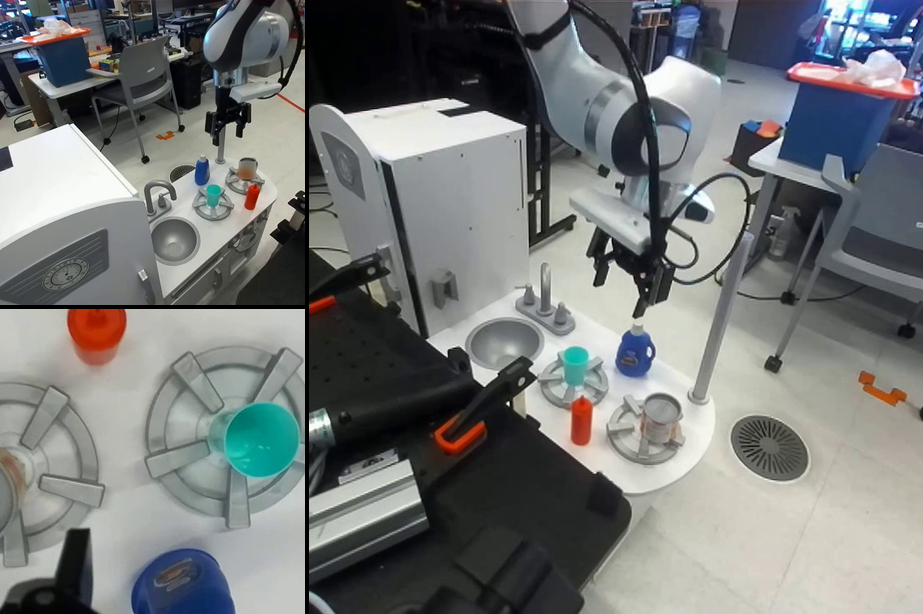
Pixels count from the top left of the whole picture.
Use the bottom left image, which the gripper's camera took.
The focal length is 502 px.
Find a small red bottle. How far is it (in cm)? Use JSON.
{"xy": [98, 322], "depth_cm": 31.9}
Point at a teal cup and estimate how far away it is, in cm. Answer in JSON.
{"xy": [262, 440], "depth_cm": 32.0}
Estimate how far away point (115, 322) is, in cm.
31.9
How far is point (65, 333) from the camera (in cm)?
37.6
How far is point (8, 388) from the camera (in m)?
0.37
